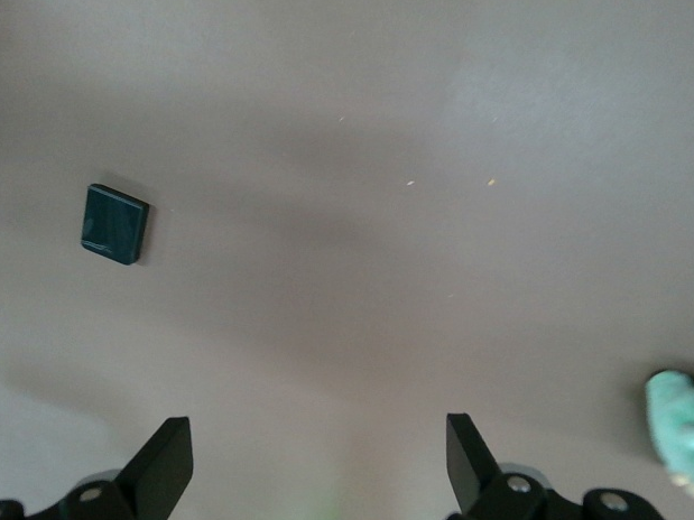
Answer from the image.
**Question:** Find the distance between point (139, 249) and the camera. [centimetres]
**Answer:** 54.5

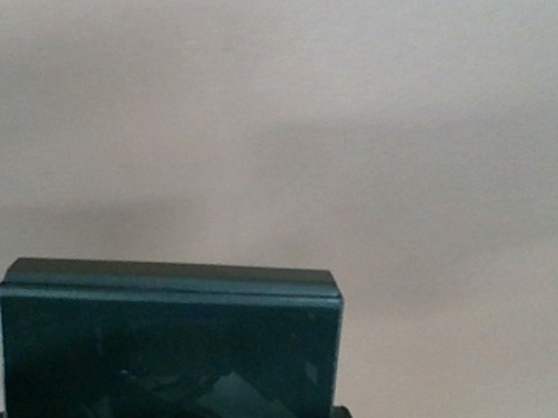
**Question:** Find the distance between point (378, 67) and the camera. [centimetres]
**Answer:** 22.8

